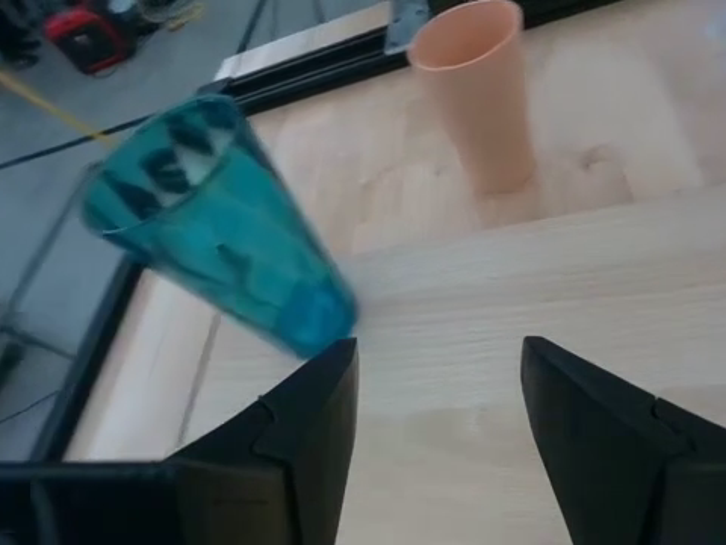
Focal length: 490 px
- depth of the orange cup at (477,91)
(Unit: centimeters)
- 32.4 centimeters
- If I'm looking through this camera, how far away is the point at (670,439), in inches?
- 2.3 inches
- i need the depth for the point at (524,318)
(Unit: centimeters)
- 28.3 centimeters
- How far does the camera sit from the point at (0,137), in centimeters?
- 382.8 centimeters
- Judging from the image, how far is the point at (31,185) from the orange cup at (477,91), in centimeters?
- 345.4 centimeters
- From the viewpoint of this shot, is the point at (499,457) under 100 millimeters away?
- No
